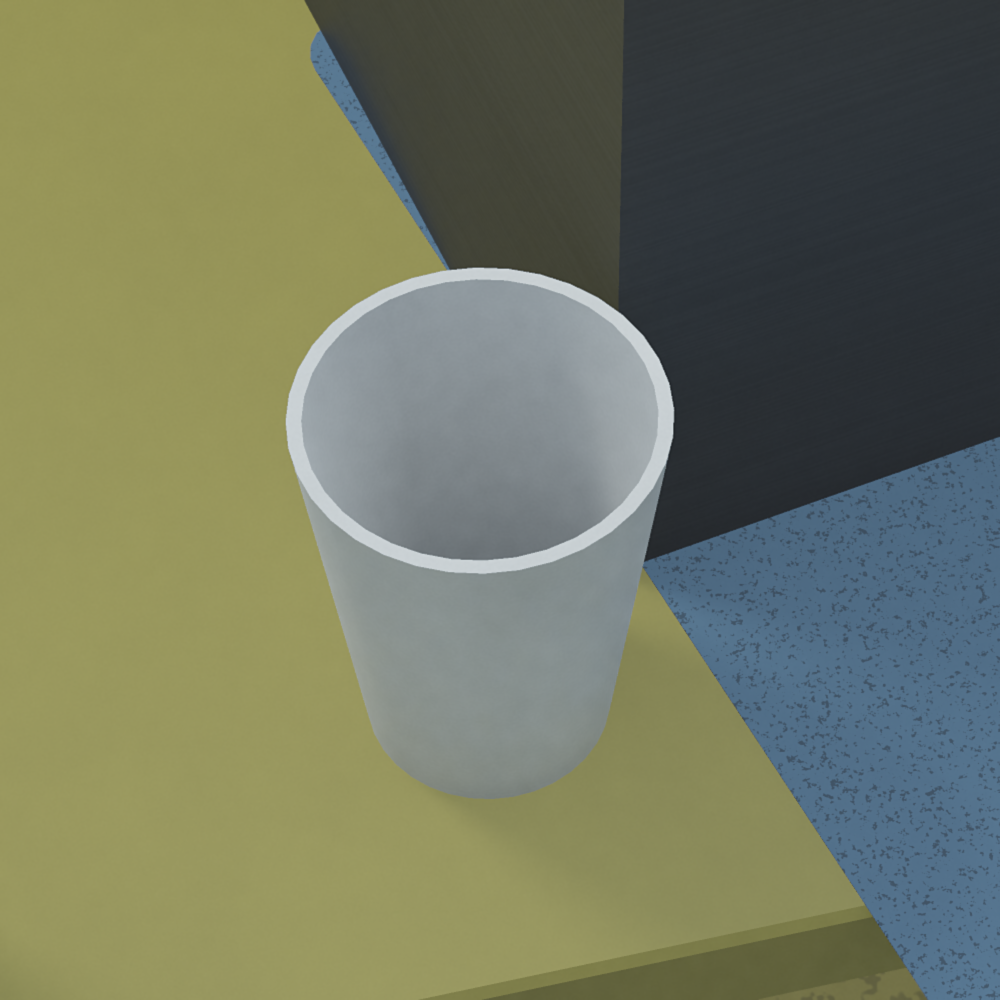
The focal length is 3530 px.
- Give the depth of the cup at [482, 472] relative to the camera.
- Somewhere near 75.6 centimetres.
- I'd like the distance from the camera to point [247, 891].
- The depth is 74.5 centimetres.
- Let me know whether point [860, 446] is farther from the camera than 40 centimetres. Answer yes or no.
- Yes.
- how far away is point [496, 283] from the camera in this shot
- I'd estimate 71.6 centimetres.
